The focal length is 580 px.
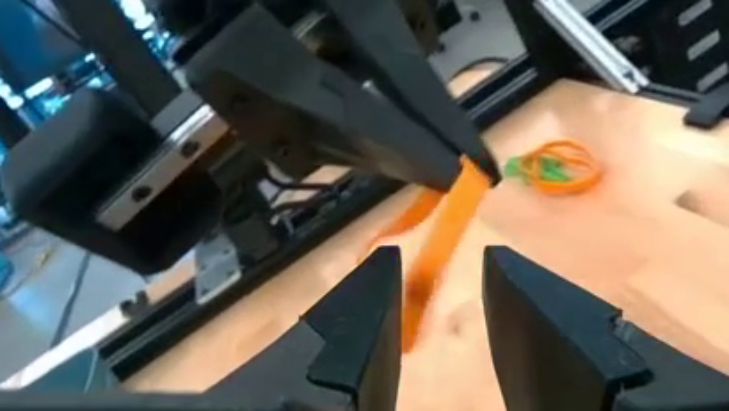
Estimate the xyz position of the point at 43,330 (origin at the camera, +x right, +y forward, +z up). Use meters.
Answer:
(-1.793, 3.344, -0.694)

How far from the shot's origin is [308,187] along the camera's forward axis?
2.063ft

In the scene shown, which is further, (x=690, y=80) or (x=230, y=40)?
(x=690, y=80)

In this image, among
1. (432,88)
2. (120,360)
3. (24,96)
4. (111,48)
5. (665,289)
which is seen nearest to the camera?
(432,88)

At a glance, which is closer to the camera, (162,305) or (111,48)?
(111,48)

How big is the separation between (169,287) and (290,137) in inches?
21.49

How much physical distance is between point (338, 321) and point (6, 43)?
0.841 m

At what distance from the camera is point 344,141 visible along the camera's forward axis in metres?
0.164

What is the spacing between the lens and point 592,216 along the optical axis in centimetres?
40.8

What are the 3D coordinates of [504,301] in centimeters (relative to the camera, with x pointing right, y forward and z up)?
(2.3, 9.5, -1.6)

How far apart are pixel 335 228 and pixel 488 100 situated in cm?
21.1

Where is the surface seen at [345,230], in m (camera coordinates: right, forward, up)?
(-0.018, 0.584, -0.024)

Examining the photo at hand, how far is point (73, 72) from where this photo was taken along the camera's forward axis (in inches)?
31.32

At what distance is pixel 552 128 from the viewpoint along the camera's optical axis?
0.531 meters

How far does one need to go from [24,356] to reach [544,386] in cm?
368.8

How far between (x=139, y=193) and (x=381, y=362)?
0.444 feet

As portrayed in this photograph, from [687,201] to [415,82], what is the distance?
0.994 feet

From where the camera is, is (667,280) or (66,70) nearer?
(667,280)

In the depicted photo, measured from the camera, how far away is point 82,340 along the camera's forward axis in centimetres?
68.1

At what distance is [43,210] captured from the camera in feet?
0.529

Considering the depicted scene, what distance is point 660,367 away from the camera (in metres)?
0.061

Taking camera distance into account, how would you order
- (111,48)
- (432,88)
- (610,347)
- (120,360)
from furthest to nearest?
(120,360), (111,48), (432,88), (610,347)

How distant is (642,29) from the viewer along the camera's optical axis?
0.606 meters
